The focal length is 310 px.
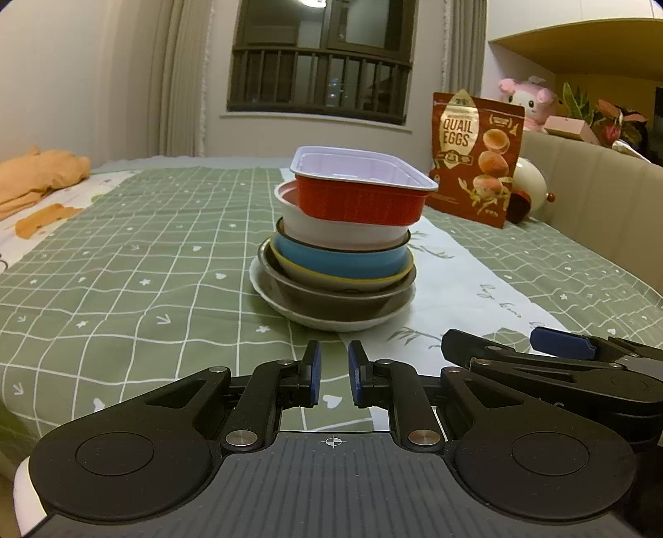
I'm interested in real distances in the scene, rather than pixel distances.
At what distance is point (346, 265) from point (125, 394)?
217mm

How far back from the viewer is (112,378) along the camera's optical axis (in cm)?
19.9

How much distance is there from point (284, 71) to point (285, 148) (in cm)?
65.0

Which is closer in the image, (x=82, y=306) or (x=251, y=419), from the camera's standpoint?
(x=251, y=419)

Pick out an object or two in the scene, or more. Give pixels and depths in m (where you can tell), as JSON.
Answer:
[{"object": "white plate", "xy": [332, 320], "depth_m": 0.269}, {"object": "white bowl", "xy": [343, 231], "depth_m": 0.249}, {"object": "green checked bedspread", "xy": [124, 265], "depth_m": 0.358}, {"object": "padded headboard", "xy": [601, 182]}, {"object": "orange cloth", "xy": [37, 174]}, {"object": "blue bowl", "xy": [340, 260], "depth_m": 0.263}]

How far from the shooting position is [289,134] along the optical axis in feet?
7.06

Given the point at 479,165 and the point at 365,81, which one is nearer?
the point at 479,165

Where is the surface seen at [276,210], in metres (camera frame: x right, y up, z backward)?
(-0.117, 0.133, -0.630)

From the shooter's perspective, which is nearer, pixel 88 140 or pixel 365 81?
pixel 88 140

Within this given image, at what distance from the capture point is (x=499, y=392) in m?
0.07

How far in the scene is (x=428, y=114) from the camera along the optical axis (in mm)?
2148

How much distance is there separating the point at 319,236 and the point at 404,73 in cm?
245.8

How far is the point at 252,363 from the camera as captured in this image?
24.4cm

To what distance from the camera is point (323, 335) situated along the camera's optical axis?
290mm

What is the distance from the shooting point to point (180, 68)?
172.8cm

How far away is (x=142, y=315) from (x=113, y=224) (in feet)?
1.15

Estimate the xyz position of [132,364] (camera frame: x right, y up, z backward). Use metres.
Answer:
(-0.172, -0.078, -0.218)

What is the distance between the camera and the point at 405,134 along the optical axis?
7.299ft
